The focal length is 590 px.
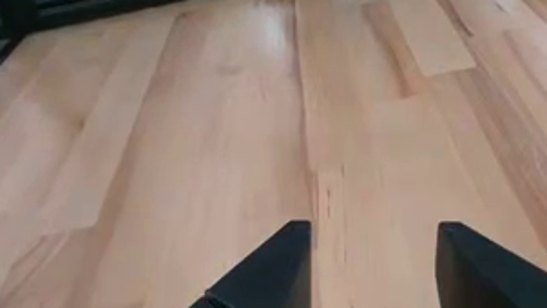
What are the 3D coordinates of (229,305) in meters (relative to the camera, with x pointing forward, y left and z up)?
(0.072, 0.005, -0.018)

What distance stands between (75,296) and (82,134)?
7.46 inches

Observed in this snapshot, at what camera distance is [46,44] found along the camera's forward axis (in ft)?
2.29

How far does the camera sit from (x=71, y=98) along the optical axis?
55.2 centimetres

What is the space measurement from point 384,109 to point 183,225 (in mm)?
161

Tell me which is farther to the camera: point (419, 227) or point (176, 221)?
point (176, 221)

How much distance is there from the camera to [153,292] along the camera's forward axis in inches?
12.46

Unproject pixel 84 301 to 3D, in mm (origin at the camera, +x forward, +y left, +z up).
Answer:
(324, 99, -78)

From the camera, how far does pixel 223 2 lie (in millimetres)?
682

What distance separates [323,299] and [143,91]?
0.31 m

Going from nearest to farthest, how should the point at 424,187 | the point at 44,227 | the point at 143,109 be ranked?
1. the point at 424,187
2. the point at 44,227
3. the point at 143,109

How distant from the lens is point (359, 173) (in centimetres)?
35.8

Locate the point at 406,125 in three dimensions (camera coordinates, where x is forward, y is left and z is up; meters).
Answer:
(0.389, -0.090, 0.019)

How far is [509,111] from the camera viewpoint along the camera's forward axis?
37.5 centimetres

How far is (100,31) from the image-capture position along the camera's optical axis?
0.69 metres

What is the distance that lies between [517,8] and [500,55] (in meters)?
0.09

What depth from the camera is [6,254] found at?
0.38 metres

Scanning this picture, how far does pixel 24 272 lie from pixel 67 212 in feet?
0.17

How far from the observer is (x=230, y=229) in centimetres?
34.5

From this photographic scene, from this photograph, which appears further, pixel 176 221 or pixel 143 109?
pixel 143 109

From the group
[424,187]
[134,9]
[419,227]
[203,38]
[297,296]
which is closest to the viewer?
[297,296]

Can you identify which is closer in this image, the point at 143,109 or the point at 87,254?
the point at 87,254

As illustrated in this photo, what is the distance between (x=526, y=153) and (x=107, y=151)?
298 millimetres
